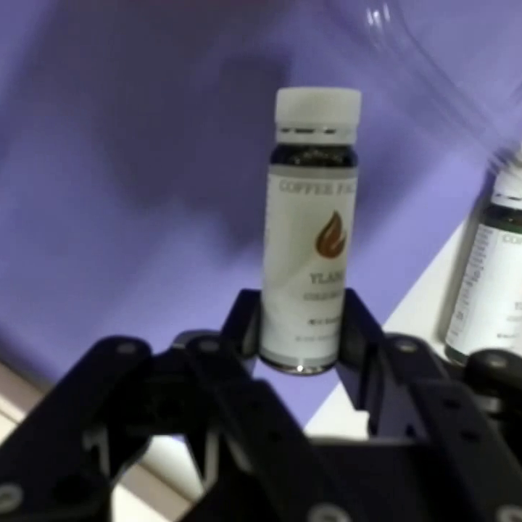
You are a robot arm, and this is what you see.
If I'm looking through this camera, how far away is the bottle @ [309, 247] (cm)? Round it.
I'd say 14 centimeters.

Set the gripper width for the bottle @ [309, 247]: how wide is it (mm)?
roughly 23 millimeters

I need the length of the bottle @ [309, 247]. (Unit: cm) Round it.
It's about 8 centimeters long.

